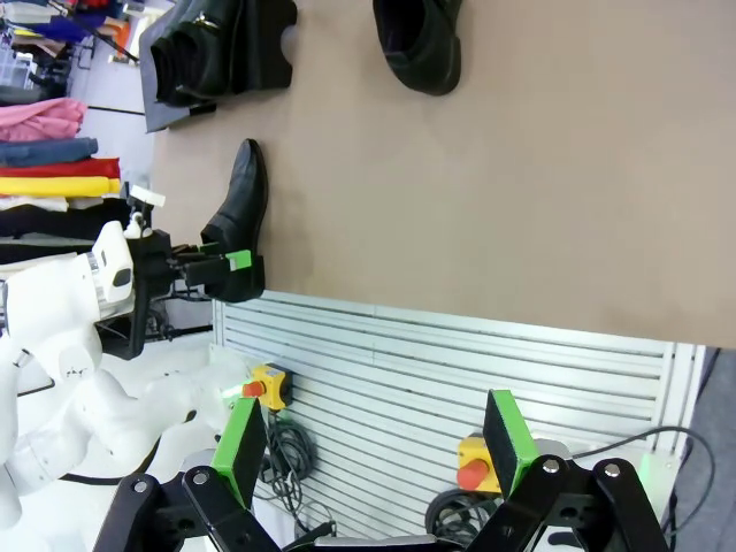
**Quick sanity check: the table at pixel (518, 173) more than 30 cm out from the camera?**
Yes.

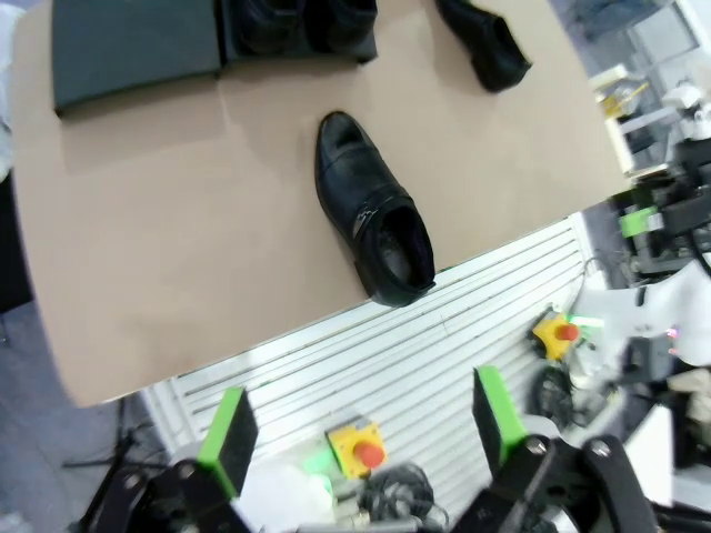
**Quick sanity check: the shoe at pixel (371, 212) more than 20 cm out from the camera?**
Yes.

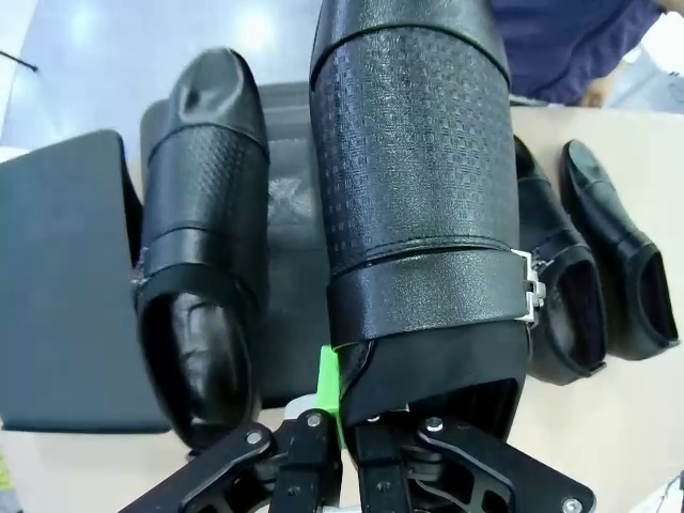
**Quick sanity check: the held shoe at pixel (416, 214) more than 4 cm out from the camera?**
Yes.

